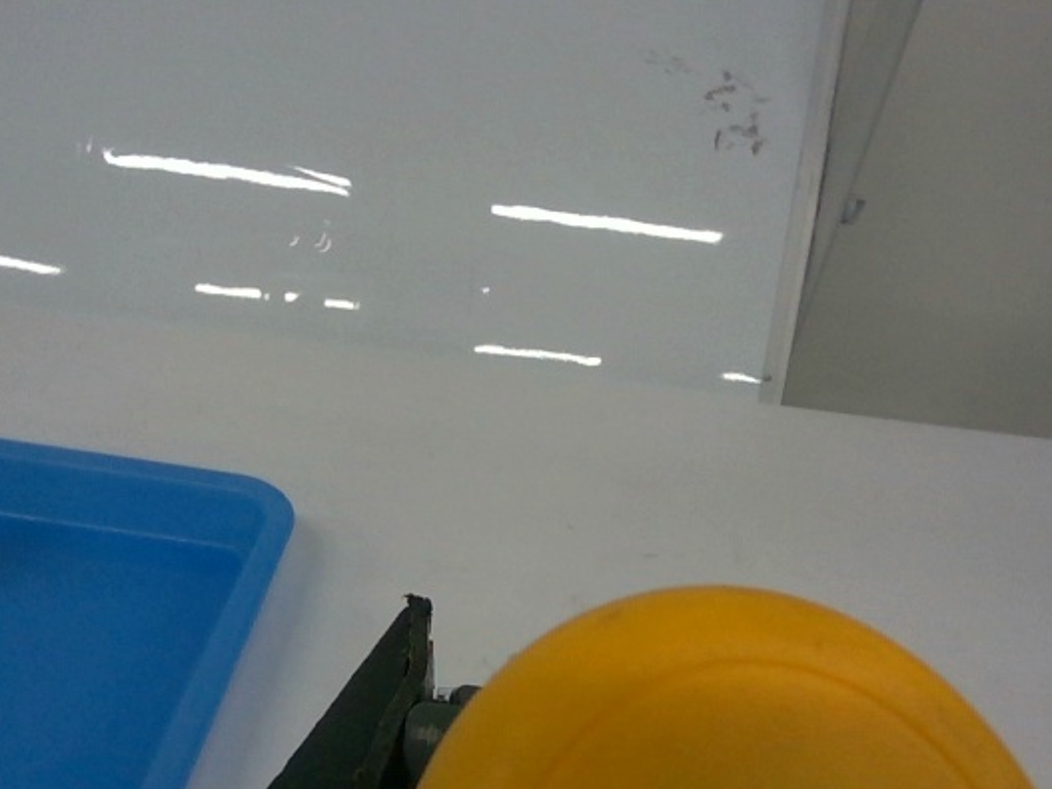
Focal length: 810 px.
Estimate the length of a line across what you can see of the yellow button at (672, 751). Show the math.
Real size ≈ 4.9 cm
Edge pixels: (436, 751), (1007, 751)
Apparent size = 1007 − 436 = 571 px
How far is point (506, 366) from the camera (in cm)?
61.5
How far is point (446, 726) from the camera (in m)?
0.08
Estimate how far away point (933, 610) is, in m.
0.45
